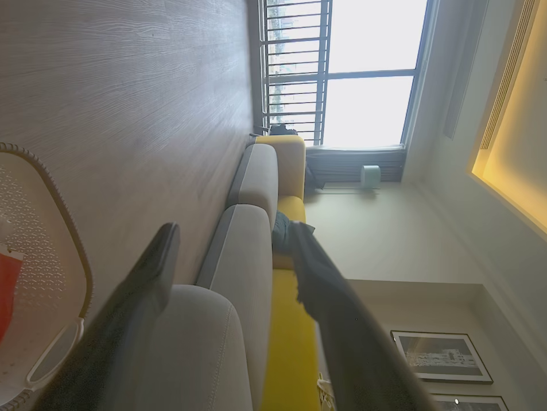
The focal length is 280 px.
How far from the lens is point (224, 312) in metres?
0.71

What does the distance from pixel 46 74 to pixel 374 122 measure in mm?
3681

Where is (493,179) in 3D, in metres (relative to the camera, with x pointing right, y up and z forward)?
(2.143, 0.260, 2.923)

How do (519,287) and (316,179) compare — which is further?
(316,179)

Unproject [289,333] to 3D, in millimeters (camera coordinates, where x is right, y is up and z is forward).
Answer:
(90, -752, 1691)

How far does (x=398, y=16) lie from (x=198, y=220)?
10.434ft

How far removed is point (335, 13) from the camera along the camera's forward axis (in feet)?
10.07

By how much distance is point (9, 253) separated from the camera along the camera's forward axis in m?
0.34

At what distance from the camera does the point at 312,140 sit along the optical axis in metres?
3.77

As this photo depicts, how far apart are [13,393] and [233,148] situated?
2.12 m

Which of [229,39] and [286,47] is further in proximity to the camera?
[286,47]

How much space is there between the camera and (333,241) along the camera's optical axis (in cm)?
288.5

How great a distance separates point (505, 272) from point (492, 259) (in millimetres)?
170

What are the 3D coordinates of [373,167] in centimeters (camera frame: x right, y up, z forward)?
(121.4, 46.5, 357.6)

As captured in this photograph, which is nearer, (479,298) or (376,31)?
(479,298)

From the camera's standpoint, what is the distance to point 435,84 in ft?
10.62

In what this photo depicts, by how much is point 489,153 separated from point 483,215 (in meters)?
0.64

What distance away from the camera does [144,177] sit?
0.87 m

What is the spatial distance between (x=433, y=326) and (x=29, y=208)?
2802 millimetres

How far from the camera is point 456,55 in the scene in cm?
307.6

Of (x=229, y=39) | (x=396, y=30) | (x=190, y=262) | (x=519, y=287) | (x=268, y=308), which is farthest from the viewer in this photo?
(x=396, y=30)

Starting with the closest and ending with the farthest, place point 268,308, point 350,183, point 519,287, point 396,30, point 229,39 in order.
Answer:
point 268,308
point 229,39
point 519,287
point 396,30
point 350,183

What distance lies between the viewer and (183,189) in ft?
4.02
